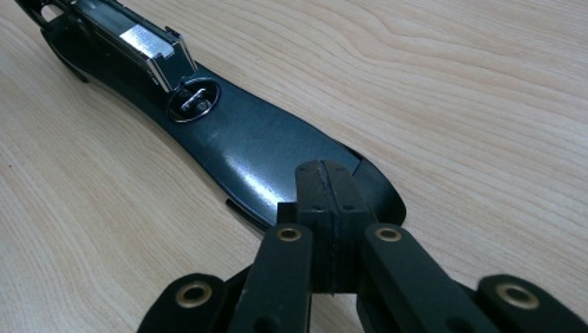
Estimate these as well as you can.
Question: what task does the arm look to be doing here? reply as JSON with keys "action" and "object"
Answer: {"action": "reaching for or grasping", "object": "black stapler"}

Question: Point x=254, y=255 and the metal staple channel near x=133, y=33: distance? Reply in plain English.
Answer: I get 0.11 metres.

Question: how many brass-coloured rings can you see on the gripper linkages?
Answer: There are four brass-coloured rings visible.

Question: depth from camera for the metal staple channel near x=133, y=33
Reply in plain English.
Answer: About 0.13 metres from the camera.

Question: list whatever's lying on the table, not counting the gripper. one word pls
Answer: Stapler

